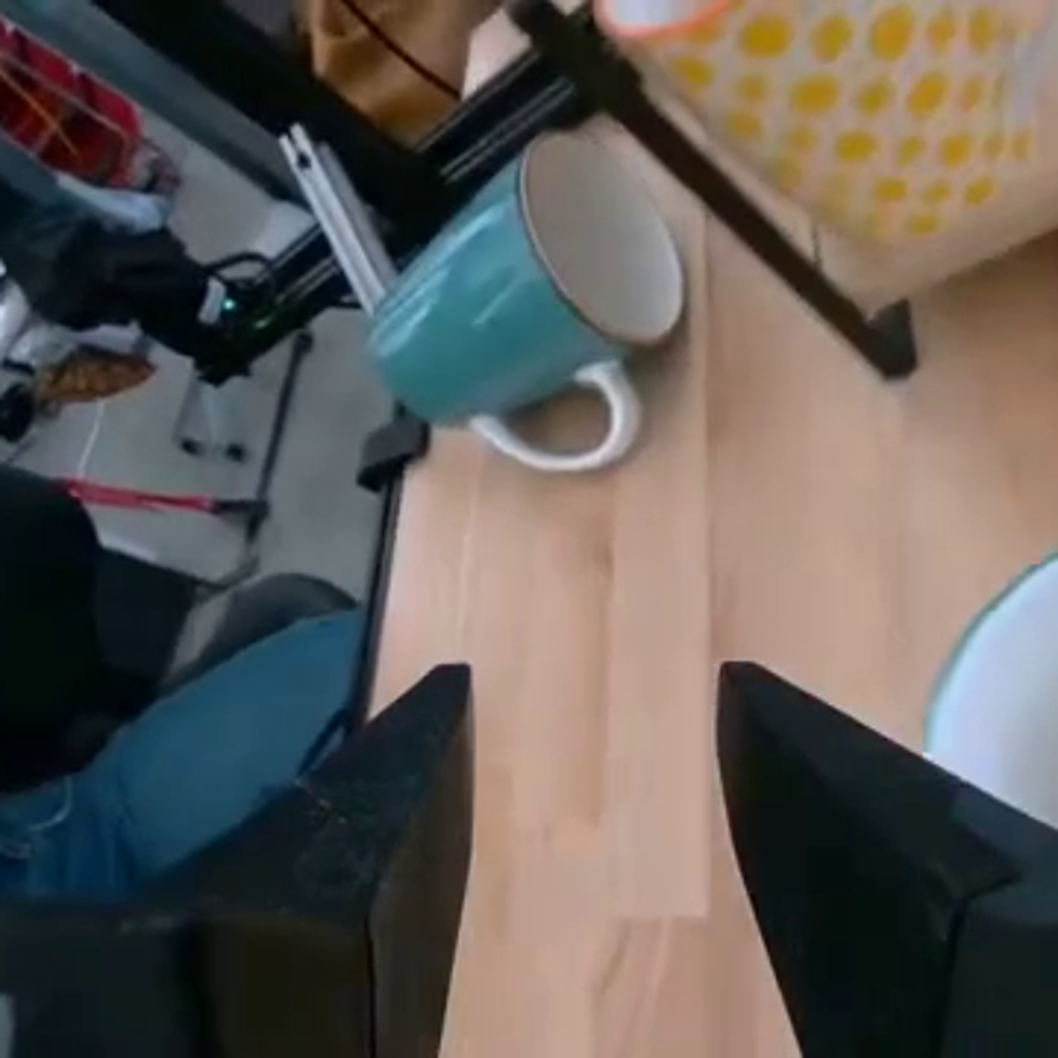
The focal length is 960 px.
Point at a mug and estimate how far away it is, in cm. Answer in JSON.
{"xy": [539, 289], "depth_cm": 35.8}
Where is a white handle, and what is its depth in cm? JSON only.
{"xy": [603, 377], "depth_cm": 38.5}
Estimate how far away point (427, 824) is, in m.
0.07
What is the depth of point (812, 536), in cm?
32.0
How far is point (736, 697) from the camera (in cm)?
10.0
